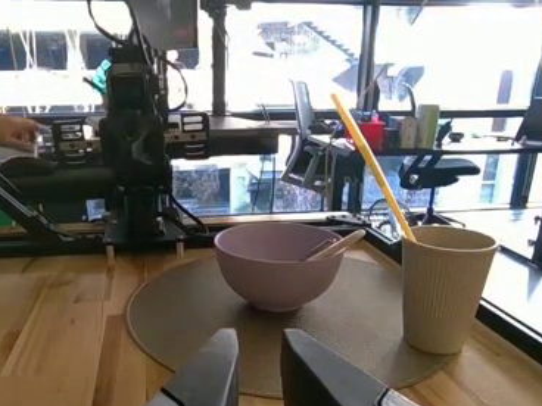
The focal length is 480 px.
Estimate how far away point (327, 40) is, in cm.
340.6
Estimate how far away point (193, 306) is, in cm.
54.7
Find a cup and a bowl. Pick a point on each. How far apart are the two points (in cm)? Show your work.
Cup: pixel (451, 252), depth ≈ 41.3 cm
Bowl: pixel (277, 278), depth ≈ 48.5 cm
Difference across the image ≈ 14.5 cm
Depth difference = 48.5 − 41.3 = 7.2 cm
Distance = √(difference across the image² + depth difference²) = √(14.5² + 7.2²) = 16.2 cm
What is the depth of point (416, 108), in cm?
244.1
